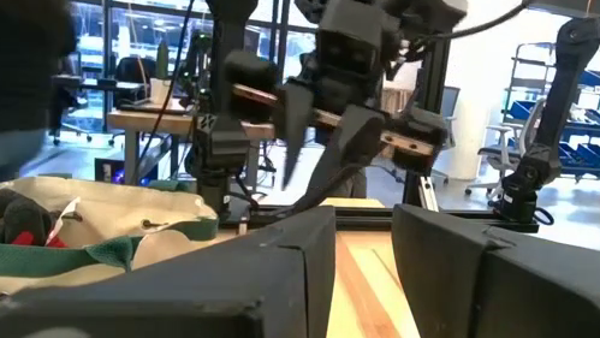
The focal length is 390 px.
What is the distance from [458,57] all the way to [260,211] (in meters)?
4.043

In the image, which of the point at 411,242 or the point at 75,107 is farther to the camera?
the point at 75,107

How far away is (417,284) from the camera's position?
8.5cm

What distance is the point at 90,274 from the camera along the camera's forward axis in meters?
0.279

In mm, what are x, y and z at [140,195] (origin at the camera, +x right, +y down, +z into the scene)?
(-150, 25, 381)

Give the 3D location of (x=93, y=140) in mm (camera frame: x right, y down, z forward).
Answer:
(-2113, -300, 4140)

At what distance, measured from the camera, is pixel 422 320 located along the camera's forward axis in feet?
0.273

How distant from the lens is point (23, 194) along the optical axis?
346 millimetres

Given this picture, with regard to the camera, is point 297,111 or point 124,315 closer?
point 124,315

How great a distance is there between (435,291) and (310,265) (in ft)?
0.085

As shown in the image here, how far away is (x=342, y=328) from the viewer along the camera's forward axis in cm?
43.5

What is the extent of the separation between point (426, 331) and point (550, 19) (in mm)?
5483

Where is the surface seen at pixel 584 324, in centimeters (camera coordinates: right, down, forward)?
(2.8, 1.5, 3.7)

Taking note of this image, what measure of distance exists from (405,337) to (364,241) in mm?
258

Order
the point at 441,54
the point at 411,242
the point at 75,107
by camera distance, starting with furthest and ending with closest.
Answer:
the point at 75,107
the point at 441,54
the point at 411,242

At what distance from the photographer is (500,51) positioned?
160.47 inches

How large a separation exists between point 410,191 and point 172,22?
4197 mm

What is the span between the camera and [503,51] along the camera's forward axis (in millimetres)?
4083

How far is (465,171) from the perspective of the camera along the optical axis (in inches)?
162.44

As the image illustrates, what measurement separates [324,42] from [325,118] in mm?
61

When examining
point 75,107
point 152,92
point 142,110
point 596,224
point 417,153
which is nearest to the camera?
point 417,153

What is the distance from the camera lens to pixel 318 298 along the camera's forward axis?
0.075 metres

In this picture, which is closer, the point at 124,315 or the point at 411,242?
the point at 124,315
